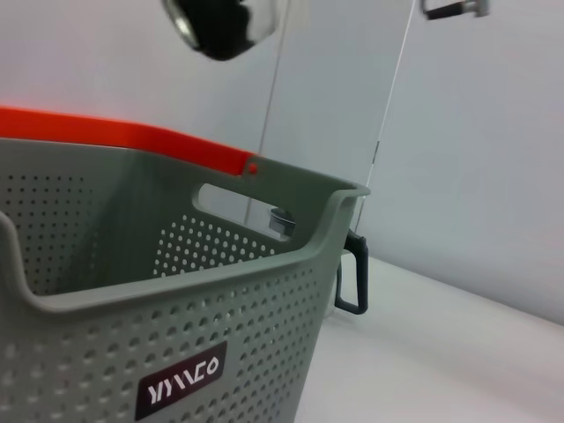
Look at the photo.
The range from the camera to the storage bin near column 176, row 344 is 24.7 cm.
The spot at column 37, row 242 is at a depth of 45.4 cm.
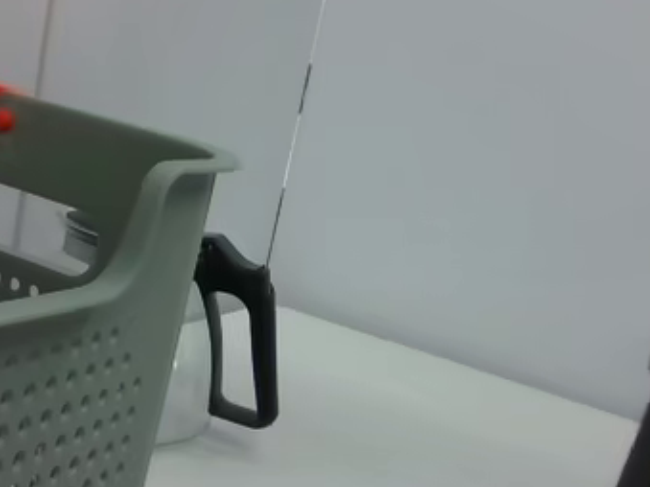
The range from the camera to the spot at column 96, row 215 is 44.2 cm.
The spot at column 524, row 127 is at a depth of 95.3 cm.
